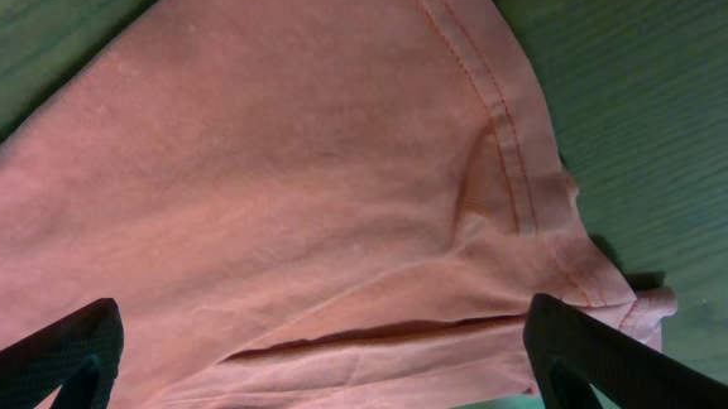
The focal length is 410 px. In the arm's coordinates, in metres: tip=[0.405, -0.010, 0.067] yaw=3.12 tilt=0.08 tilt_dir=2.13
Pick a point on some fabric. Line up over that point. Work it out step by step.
Fabric: pixel (282, 179)
Going straight down, the gripper lands at: (312, 174)
Offset right in the image ≈ -0.012 m
Offset up in the image ≈ -0.002 m
Image right, in the arm's axes = (cos(yaw), sin(yaw)) = (cos(3.12), sin(3.12)) = (-1.000, 0.022)
Image up, in the arm's axes = (-sin(yaw), cos(yaw)) = (-0.022, -1.000)
Move = offset right · image right + offset up · image up = -0.012 · (-1.000, 0.022) + (-0.002) · (-0.022, -1.000) = (0.012, 0.002) m
Target = tip + move = (0.405, -0.010) + (0.012, 0.002) = (0.417, -0.008) m
Length of the move = √(0.012² + 0.002²) = 0.012 m
Already lined up (within 0.02 m)? 0.012 < 0.02, so yes
